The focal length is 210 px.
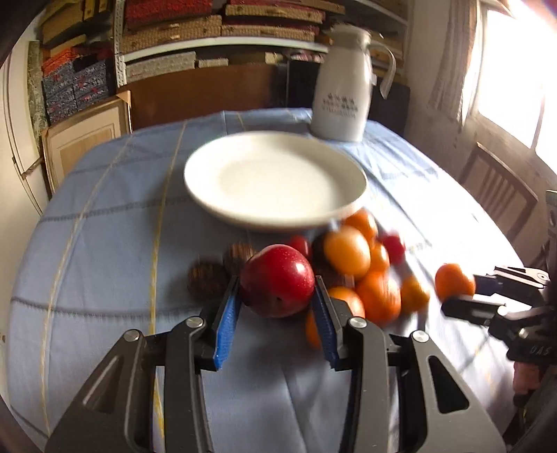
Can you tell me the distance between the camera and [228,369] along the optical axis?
0.452 feet

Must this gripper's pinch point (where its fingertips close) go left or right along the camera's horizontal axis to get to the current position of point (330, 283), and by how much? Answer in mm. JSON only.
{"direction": "right", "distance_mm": 45}

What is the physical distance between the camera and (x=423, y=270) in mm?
216

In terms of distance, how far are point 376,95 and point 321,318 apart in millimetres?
1541

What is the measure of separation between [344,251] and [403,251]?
0.313ft

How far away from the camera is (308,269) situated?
0.355 ft

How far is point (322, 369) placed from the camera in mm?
142

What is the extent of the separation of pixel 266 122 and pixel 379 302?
1.726 feet

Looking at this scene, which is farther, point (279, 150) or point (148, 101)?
point (148, 101)

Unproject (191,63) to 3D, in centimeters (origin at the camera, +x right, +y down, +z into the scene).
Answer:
(-45.4, -89.7, 83.5)

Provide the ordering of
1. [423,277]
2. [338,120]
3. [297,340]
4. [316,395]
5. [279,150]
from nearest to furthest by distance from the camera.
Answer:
[316,395] < [297,340] < [423,277] < [279,150] < [338,120]

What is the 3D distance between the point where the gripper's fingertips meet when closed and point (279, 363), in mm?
72

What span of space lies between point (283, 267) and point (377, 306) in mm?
101

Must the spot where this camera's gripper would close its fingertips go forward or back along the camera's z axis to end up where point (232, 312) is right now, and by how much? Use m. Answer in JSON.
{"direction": "back", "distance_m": 0.039}

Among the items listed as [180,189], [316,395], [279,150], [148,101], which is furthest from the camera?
[148,101]

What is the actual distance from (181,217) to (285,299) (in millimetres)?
203

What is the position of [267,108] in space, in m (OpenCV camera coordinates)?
(-0.044, -0.699, 1.106)

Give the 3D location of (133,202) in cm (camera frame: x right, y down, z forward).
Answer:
(-21.2, -4.0, 26.8)

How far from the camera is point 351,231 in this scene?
179 mm

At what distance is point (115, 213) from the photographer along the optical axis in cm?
24.8

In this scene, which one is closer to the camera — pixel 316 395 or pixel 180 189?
pixel 316 395

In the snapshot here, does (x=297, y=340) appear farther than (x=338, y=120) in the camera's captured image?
No

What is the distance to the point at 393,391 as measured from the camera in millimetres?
119

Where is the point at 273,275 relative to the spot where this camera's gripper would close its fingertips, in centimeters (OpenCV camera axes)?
(-0.1, -1.3, -3.0)

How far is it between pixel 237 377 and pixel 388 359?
0.394 ft

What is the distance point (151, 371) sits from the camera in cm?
5.8

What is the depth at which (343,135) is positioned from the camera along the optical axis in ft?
1.514
